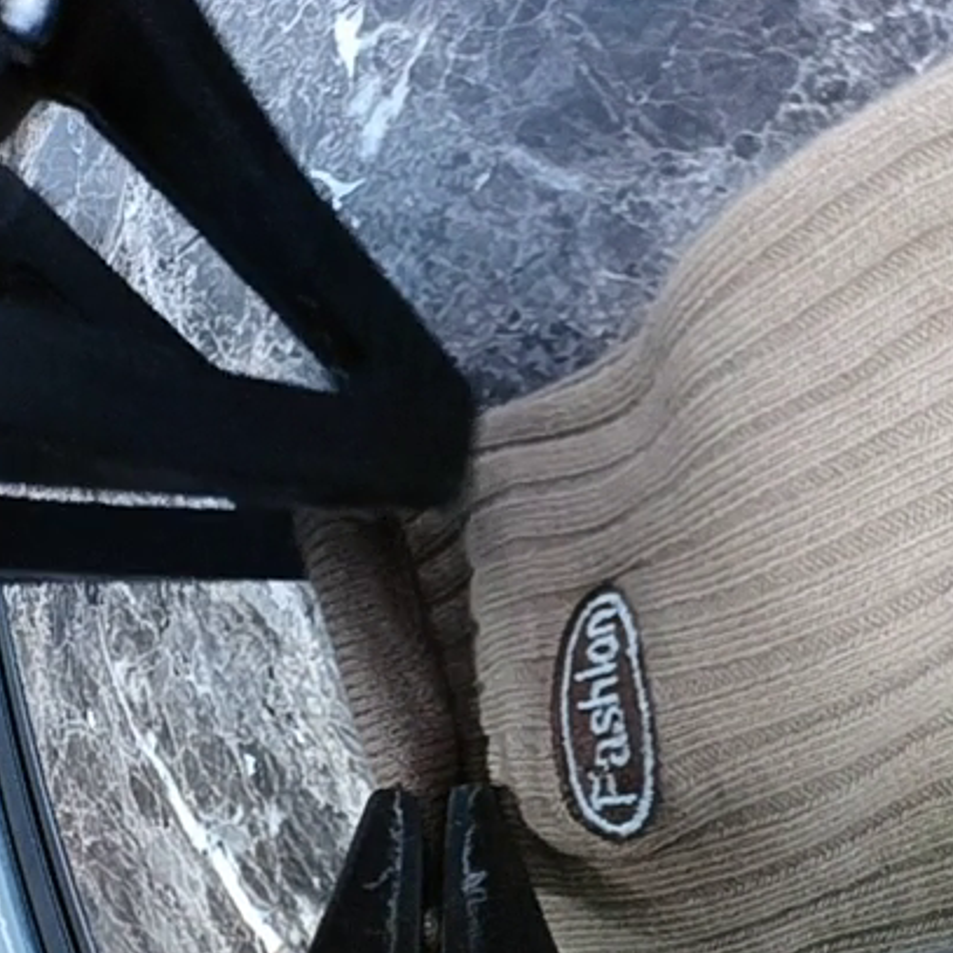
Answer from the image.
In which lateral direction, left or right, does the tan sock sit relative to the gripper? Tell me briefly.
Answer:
Right, judging by the image.
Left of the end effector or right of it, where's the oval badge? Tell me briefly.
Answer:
right
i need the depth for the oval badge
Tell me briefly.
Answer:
7.8cm or so.
